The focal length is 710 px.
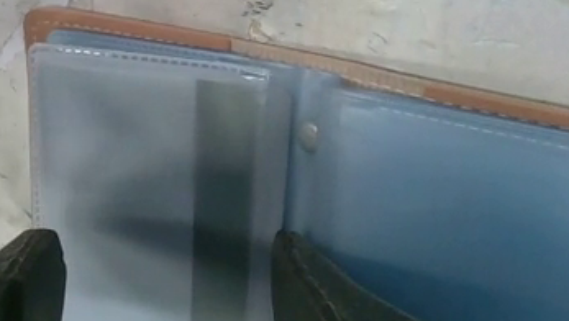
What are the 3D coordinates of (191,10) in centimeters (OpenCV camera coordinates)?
(-2.0, -3.2, 15.2)

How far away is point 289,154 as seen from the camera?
14.1 cm

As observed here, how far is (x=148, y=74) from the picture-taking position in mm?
142

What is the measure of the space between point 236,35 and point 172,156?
0.094 ft

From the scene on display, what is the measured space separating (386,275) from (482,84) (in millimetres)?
38

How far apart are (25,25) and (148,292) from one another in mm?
79

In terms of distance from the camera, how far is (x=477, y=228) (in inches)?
4.74

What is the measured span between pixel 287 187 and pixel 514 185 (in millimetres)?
45

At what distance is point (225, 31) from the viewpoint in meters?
0.15

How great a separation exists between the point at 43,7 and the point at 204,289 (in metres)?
0.08

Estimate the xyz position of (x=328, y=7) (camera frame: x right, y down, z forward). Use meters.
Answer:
(0.008, -0.029, 0.135)

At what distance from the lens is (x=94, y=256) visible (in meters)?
0.16

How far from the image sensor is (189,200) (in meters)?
0.15

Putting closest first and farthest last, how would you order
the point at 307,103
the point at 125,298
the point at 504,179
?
the point at 504,179, the point at 307,103, the point at 125,298

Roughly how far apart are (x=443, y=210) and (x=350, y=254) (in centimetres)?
2.1

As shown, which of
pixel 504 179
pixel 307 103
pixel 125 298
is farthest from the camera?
pixel 125 298

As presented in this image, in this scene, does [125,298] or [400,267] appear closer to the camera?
[400,267]

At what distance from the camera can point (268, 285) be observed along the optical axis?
0.15 m

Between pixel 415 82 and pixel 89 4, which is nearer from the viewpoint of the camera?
pixel 415 82

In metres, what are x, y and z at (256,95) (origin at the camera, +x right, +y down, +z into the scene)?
(-0.006, -0.013, 0.139)

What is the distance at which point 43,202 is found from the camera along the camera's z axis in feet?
0.52

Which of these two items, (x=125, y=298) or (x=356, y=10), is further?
(x=125, y=298)

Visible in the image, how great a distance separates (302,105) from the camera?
0.14 meters
